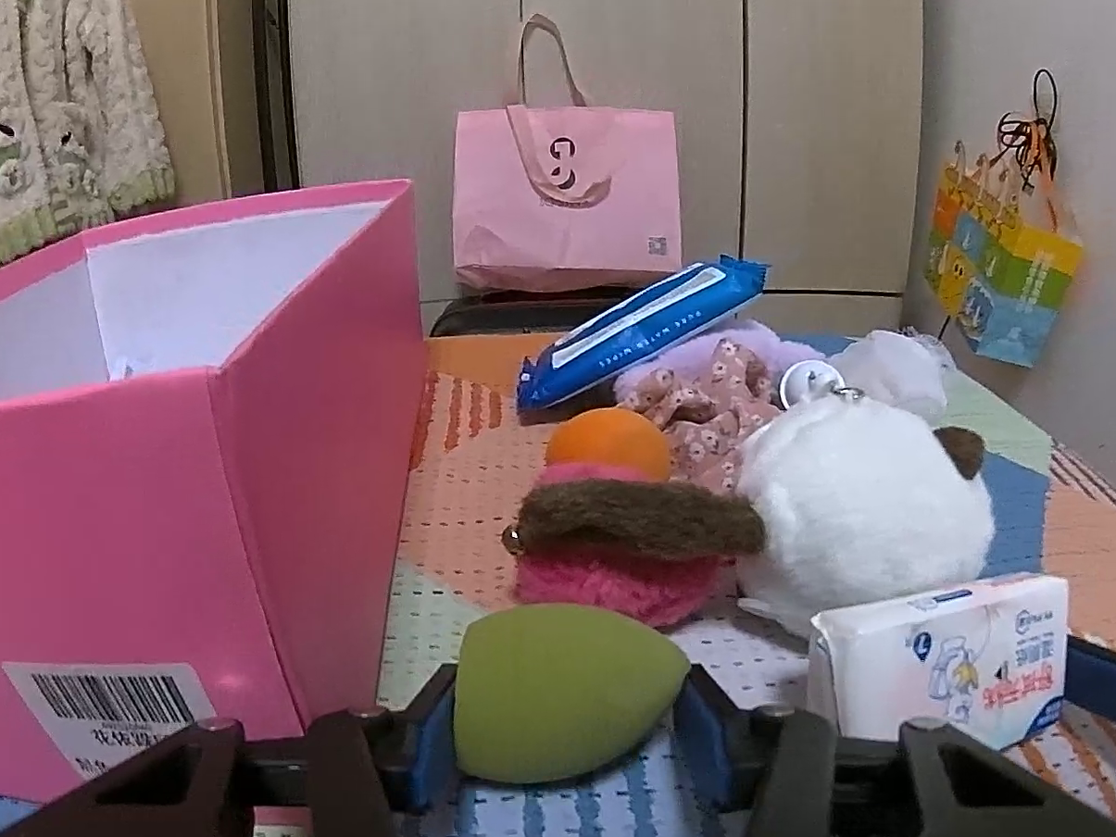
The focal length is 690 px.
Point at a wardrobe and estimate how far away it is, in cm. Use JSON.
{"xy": [786, 56], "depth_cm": 89.8}
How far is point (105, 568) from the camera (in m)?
0.096
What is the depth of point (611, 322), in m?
0.338
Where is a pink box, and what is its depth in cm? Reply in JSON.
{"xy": [112, 487], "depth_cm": 8.8}
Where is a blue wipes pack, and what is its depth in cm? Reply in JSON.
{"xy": [698, 294], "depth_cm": 29.9}
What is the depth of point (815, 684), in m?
0.153
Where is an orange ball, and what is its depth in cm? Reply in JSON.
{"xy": [601, 437], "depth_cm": 23.9}
